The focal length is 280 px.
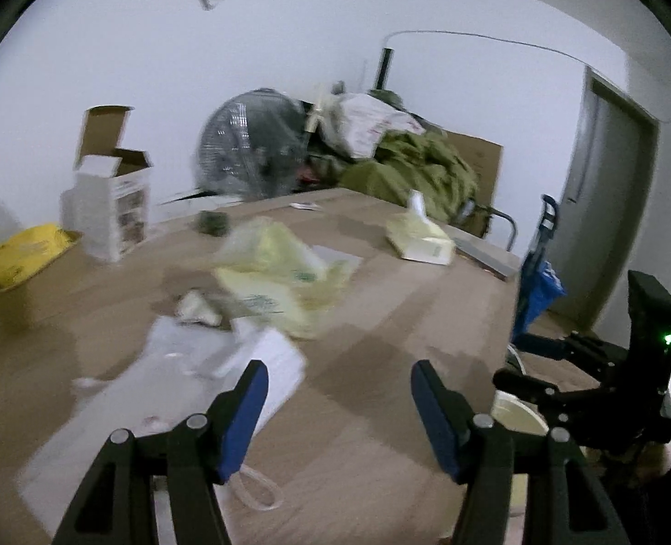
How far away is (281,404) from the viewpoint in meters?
0.193

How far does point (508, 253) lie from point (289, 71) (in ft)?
3.460

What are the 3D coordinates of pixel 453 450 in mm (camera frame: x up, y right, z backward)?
(-50, 34, -63)

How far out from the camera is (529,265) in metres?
1.170

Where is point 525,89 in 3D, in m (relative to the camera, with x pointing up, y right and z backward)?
(1.366, 1.361, -1.363)

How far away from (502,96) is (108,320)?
2.317 meters

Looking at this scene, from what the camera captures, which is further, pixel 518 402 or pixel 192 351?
pixel 518 402

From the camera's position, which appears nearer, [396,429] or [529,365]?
[396,429]

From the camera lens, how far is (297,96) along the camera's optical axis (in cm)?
107.1

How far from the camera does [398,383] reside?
9.14 inches

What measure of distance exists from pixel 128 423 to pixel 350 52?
6.167 feet

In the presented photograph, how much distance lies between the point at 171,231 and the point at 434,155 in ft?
3.040

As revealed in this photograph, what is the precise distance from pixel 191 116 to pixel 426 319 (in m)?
0.796

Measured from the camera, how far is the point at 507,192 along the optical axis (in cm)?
171.3

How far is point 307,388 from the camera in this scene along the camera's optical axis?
0.697ft

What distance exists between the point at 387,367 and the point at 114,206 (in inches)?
15.15

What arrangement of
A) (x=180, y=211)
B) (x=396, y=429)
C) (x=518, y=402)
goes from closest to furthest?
(x=396, y=429)
(x=518, y=402)
(x=180, y=211)

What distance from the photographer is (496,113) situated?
5.045 ft

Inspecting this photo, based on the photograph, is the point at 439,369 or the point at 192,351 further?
the point at 439,369

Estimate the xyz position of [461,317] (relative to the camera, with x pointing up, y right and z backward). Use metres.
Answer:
(-0.058, 0.169, -0.346)

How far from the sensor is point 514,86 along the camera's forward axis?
54.88 inches

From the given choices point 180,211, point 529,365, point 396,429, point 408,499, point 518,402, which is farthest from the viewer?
point 529,365

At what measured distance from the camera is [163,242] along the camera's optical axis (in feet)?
1.273
